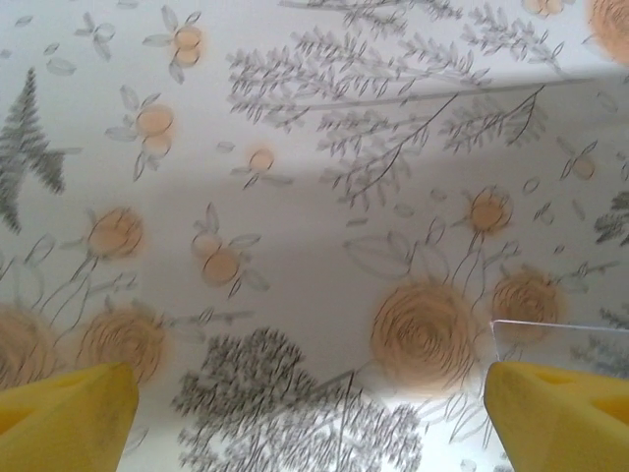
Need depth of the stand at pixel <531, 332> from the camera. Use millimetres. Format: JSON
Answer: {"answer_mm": 144}
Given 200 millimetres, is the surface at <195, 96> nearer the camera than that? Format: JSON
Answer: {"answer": true}
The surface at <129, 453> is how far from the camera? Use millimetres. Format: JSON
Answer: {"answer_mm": 124}
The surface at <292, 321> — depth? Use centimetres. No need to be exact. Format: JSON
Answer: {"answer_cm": 14}
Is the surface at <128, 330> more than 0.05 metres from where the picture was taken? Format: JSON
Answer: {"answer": true}
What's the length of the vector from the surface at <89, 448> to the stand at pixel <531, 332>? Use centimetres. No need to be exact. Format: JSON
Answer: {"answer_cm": 14}
